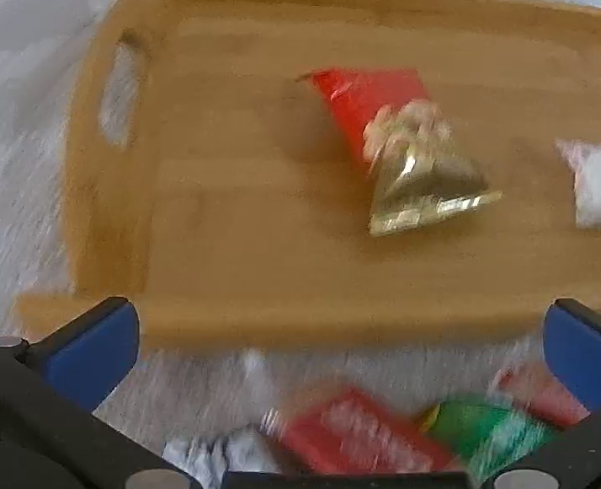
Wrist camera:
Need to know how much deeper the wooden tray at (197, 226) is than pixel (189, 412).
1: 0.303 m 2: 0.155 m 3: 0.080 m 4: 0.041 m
4
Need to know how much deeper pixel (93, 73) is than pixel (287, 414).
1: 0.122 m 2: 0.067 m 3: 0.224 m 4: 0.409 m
2
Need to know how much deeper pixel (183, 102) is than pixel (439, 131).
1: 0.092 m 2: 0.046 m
2
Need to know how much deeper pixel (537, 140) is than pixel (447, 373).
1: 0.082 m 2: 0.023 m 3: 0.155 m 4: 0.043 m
1
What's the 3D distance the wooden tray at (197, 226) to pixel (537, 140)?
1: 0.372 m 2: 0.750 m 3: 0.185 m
3
